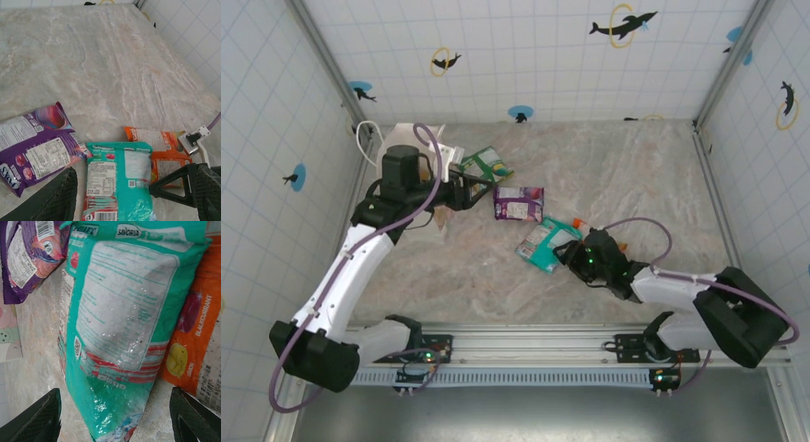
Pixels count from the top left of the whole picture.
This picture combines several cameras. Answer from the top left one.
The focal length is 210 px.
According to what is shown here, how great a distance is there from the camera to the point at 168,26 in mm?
815

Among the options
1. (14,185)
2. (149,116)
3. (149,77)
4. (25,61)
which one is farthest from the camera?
(149,77)

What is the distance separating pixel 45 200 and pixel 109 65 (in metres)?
0.53

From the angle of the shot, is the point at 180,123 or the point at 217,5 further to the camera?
the point at 217,5

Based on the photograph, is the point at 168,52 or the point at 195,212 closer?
the point at 195,212

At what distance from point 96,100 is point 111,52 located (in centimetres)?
18.4

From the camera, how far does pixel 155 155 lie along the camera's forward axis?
17.42 inches

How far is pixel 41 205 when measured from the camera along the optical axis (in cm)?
6.6

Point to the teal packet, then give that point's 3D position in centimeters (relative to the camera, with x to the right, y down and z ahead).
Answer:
[118,190], at (1.4, 13.7, 36.9)

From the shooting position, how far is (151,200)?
14.98 inches

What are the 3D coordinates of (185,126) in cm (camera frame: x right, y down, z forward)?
(20.5, 4.5, 56.2)

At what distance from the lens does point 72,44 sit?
22.09 inches

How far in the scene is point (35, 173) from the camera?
0.33 m

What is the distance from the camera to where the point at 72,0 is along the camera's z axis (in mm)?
666

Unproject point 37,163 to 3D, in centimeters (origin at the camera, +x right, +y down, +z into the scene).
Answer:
(-10.9, 8.0, 33.6)

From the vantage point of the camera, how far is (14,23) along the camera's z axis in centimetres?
52.1

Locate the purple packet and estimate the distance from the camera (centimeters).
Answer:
(26, 147), 34.3 centimeters

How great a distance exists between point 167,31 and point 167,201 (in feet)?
2.15

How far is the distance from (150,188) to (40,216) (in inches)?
12.68
